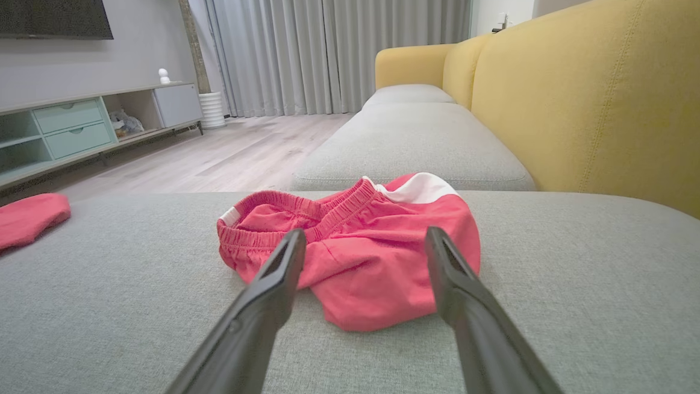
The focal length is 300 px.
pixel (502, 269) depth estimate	263 millimetres
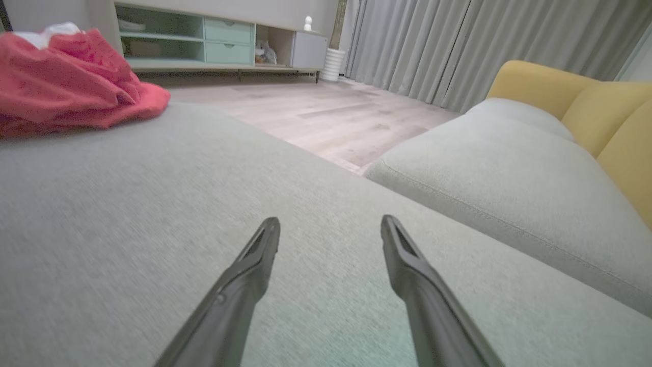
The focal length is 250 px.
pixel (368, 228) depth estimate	233 millimetres
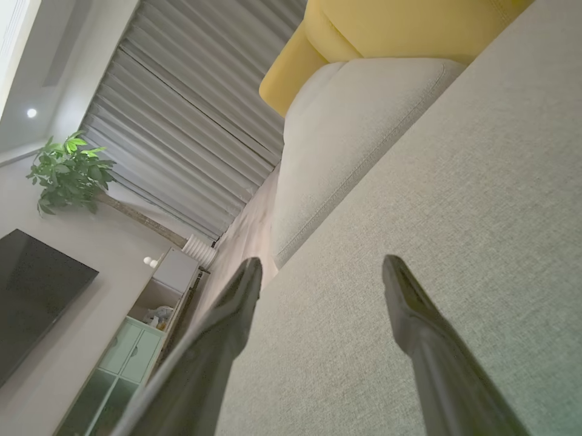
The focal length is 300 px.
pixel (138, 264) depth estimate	3179 millimetres
